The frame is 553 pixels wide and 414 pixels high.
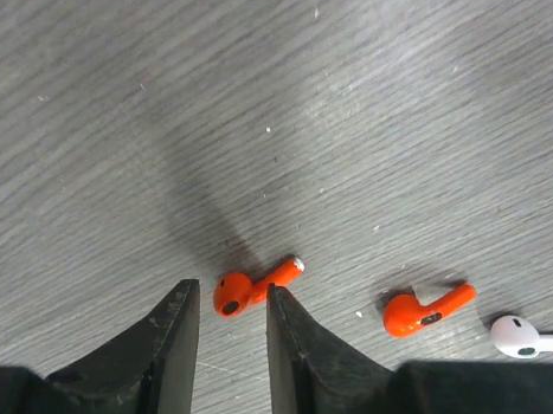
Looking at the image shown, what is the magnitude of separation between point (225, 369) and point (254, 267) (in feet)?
0.167

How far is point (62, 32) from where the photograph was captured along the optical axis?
0.120 m

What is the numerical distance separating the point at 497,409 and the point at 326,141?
11.1 cm

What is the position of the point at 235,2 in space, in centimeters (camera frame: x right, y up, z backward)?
(-1.1, 5.2, -12.1)

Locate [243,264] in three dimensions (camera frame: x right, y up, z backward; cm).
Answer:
(-1.2, -2.0, -15.8)

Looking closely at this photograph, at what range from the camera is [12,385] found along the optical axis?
0.032m

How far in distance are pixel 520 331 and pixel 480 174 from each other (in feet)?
0.208

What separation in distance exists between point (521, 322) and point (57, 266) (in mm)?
166

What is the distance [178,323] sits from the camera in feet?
0.332

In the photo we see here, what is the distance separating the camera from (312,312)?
170 millimetres

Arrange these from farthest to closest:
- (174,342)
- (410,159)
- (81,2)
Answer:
(410,159)
(81,2)
(174,342)

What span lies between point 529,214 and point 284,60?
0.094 m

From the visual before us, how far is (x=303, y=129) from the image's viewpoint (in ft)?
0.451

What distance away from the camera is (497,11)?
12.7 centimetres

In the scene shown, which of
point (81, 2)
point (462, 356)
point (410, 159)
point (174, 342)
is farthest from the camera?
point (462, 356)

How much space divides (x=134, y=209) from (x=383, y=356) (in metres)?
0.111

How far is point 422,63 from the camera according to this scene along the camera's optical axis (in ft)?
0.431

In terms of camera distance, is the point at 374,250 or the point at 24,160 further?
the point at 374,250

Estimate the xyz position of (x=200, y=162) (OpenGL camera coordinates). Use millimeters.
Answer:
(-23, 13, -140)

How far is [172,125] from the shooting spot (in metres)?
0.134

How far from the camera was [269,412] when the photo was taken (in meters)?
0.195

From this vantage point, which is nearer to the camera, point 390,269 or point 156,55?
point 156,55

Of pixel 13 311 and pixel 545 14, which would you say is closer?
pixel 545 14
